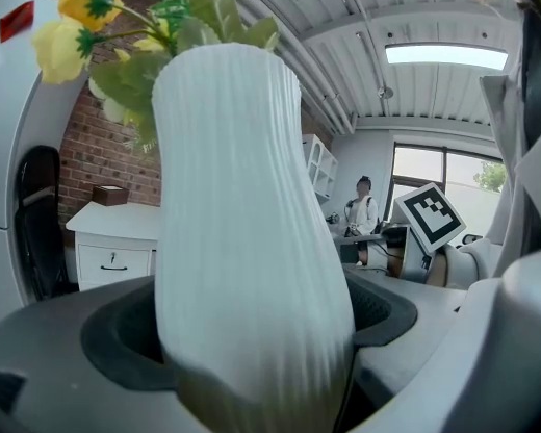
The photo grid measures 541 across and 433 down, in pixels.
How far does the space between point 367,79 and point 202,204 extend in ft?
9.176

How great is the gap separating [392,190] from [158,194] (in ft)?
11.070

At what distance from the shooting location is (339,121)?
227.8 cm

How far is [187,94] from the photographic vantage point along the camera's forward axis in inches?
2.22

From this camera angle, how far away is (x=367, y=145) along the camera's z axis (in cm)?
244.1

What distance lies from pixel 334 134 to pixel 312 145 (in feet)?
4.828

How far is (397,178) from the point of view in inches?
93.66

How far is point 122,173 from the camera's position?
780 millimetres

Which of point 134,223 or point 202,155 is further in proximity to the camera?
point 134,223

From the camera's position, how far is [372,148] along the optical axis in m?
2.385

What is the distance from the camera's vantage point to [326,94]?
1757 millimetres

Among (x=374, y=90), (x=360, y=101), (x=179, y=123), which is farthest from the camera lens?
(x=360, y=101)

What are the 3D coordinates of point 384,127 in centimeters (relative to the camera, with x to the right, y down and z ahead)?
(204.4, -150.4, 220.0)

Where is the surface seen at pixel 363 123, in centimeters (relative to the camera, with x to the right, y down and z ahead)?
(176.4, -167.6, 241.0)

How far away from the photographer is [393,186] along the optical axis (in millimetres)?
2436

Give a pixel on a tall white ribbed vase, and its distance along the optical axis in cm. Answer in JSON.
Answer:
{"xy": [235, 227], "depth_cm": 5.9}

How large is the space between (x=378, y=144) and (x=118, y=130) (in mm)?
3437

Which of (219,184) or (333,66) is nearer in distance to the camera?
(219,184)
